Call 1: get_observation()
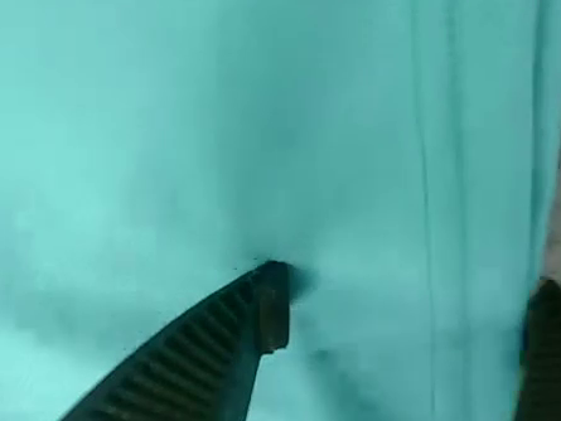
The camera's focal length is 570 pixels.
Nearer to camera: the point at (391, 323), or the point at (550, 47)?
That's the point at (550, 47).
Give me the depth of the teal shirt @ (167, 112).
Close to 105 millimeters.
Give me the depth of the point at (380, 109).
I'd say 99 millimeters.
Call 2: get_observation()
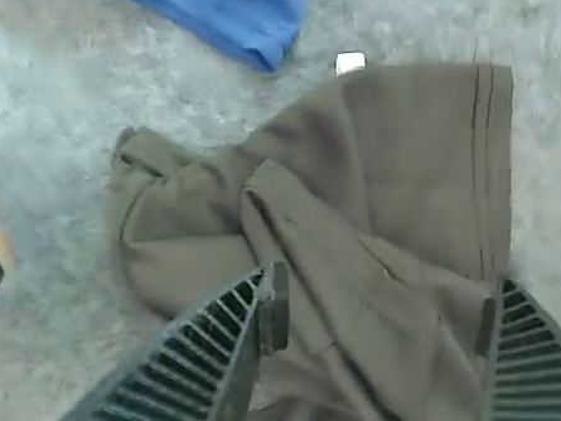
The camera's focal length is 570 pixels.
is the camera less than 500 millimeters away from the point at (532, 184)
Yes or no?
Yes.
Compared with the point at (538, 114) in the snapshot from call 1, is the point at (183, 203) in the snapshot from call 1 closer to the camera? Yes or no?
No.
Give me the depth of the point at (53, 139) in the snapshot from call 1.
The depth is 111 millimeters.
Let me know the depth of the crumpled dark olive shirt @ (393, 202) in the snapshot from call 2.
Somewhere near 284 millimeters.
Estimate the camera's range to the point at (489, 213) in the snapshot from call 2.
Roughly 286 millimeters.
